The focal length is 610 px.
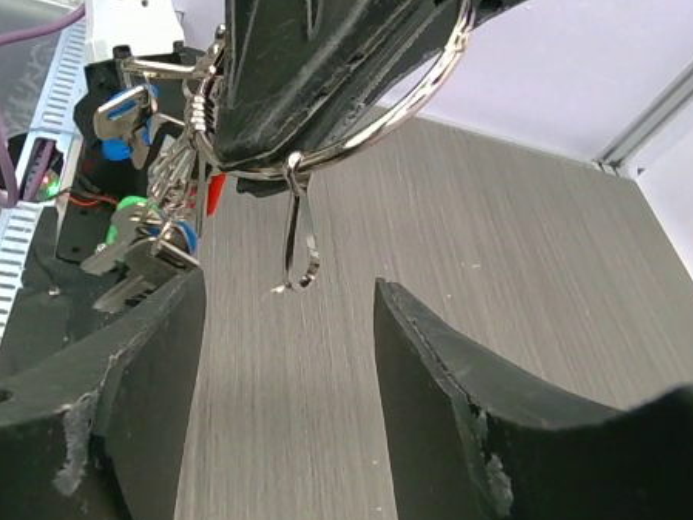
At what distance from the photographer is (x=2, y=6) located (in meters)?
0.605

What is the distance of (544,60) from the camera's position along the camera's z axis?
2.801ft

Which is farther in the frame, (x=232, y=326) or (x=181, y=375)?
(x=232, y=326)

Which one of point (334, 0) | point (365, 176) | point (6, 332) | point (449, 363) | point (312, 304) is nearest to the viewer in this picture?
point (449, 363)

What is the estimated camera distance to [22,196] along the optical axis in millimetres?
483

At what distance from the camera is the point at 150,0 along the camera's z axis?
416mm

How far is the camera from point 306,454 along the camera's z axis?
464 mm

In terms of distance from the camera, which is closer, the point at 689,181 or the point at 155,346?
the point at 155,346

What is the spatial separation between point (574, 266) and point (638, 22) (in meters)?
0.348

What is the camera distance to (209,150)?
149 mm

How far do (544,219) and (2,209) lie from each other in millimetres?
624

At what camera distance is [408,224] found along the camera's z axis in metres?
0.675

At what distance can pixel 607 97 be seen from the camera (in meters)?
0.920

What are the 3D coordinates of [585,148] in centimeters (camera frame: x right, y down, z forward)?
(38.6, -18.2, 100.2)

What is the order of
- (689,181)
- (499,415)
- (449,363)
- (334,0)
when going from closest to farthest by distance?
(499,415), (449,363), (334,0), (689,181)

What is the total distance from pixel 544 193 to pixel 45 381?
2.679 feet

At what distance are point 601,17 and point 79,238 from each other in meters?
0.712

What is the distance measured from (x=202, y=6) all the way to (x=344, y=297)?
425 mm

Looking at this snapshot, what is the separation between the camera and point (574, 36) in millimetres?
825

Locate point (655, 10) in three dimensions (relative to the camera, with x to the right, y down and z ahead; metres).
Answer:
(0.405, -0.330, 0.804)

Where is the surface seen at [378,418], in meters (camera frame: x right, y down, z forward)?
(0.025, 0.130, 0.510)

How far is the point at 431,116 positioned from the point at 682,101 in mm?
387

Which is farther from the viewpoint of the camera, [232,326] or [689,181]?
[689,181]
